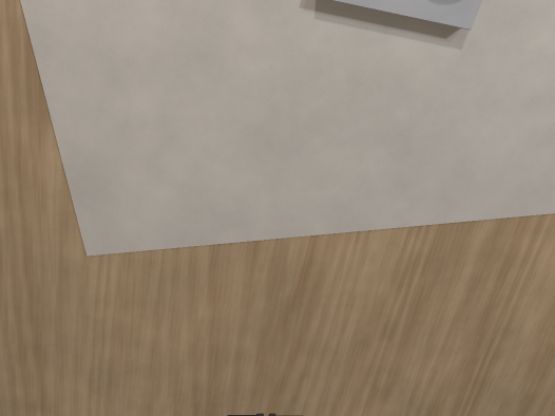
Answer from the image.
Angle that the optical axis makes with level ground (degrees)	61
